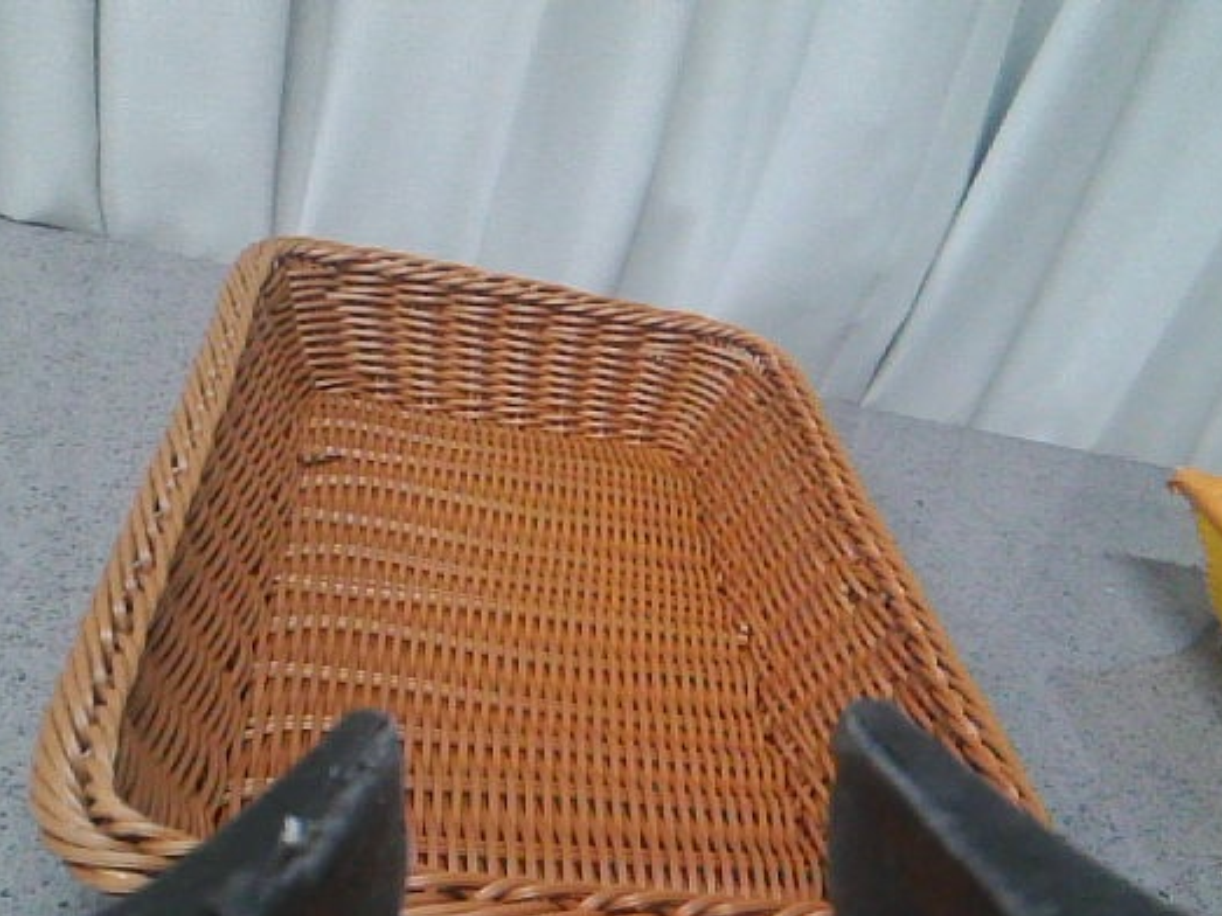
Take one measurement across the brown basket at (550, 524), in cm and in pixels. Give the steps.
Actual span ≈ 24.4 cm
Edges: (115, 550), (1006, 739)
Span in pixels = √((1006 - 115)² + (739 - 550)²) = 911 px
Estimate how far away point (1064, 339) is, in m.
0.692
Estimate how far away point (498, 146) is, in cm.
55.7
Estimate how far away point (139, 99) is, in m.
0.523
